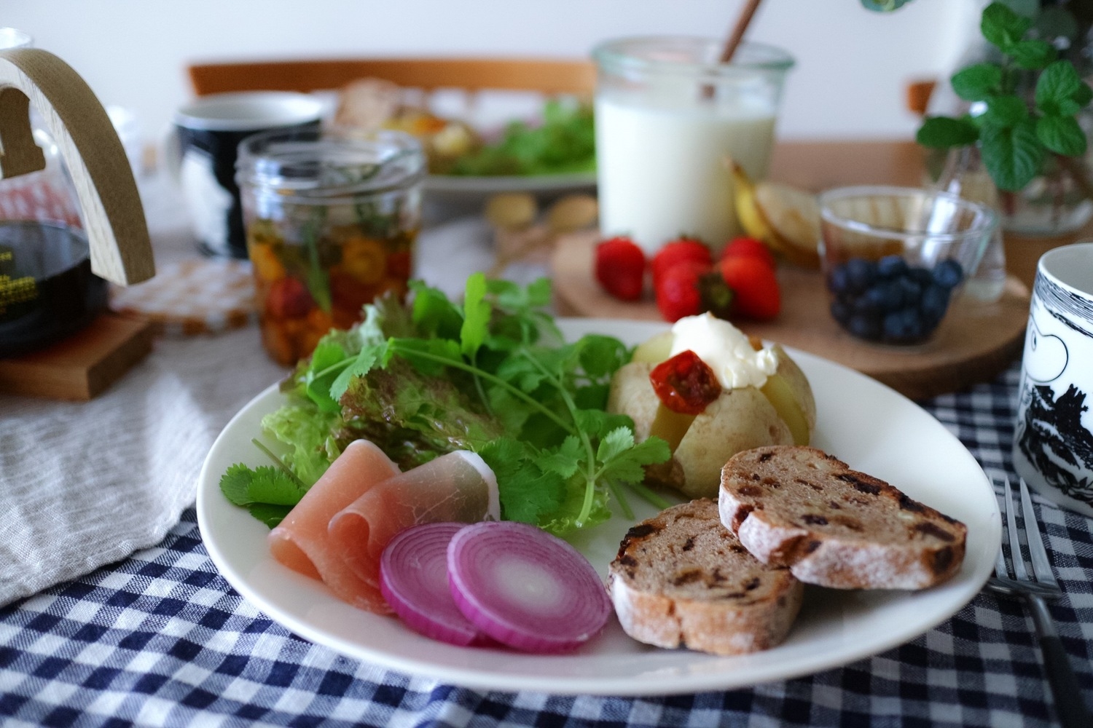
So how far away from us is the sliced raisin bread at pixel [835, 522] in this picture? 37.5 centimetres
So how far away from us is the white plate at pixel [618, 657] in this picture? 36.0 centimetres
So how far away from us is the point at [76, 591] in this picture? 40.6 centimetres
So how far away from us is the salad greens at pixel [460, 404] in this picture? 46.8 centimetres
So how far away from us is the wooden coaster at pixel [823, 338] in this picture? 57.0 centimetres
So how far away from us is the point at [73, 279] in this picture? 50.6 centimetres
